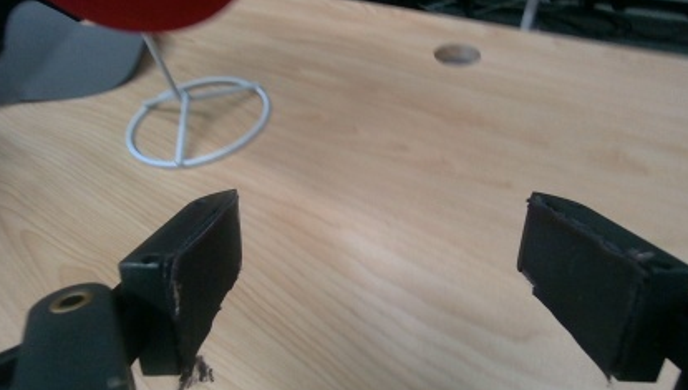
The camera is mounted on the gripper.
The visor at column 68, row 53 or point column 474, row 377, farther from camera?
The visor at column 68, row 53
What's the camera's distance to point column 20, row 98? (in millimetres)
Roughly 401 mm
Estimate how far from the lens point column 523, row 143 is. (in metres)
Roughly 0.290 m
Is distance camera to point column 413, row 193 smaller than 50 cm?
Yes
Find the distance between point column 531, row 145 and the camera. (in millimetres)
Roughly 288 mm
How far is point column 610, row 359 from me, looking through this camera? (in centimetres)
Roughly 6.7 cm
